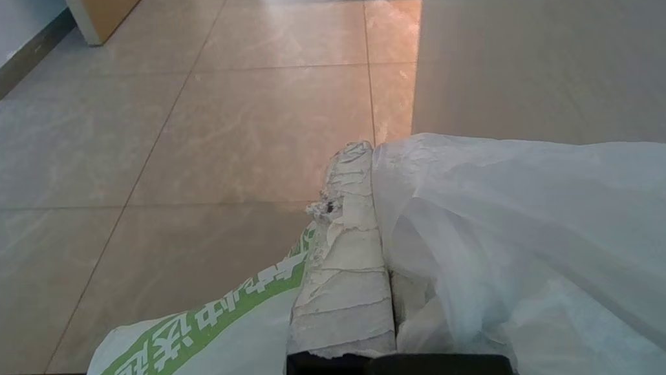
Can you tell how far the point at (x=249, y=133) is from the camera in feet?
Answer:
Around 3.9 ft.
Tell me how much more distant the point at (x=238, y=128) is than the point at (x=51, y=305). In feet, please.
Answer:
Around 1.2 ft.
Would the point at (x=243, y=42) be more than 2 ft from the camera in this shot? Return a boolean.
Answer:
True
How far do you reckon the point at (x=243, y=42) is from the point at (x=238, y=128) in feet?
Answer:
Around 1.7 ft.
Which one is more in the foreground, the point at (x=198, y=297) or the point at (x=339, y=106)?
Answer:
The point at (x=198, y=297).
